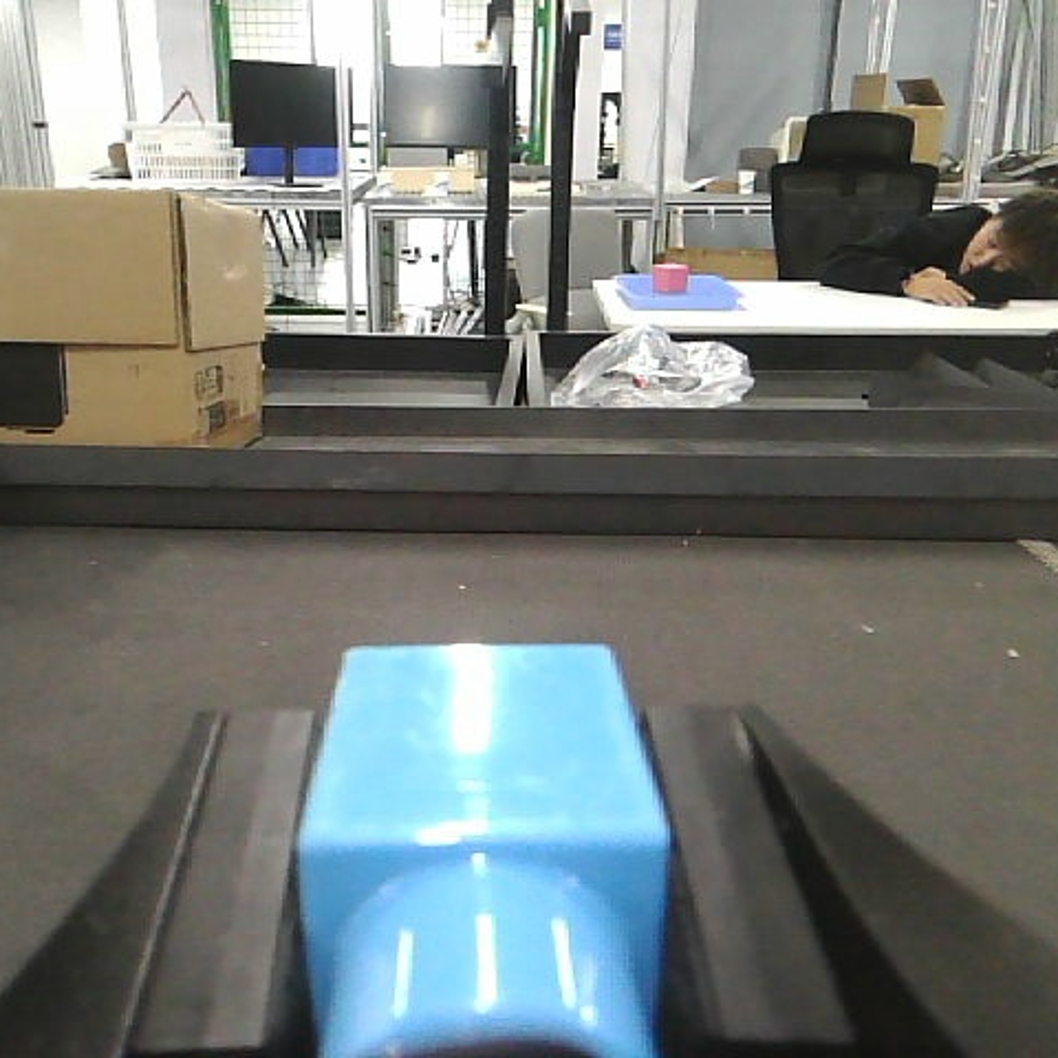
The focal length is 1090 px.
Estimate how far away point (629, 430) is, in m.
1.176
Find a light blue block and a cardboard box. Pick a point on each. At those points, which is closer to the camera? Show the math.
Light blue block: pixel (486, 832), depth ≈ 8.4 cm
Cardboard box: pixel (29, 318), depth ≈ 93.3 cm
Compare the depths: 8.4 < 93.3
Closer to the camera: light blue block
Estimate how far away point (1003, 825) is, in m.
0.573
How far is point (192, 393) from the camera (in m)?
0.960
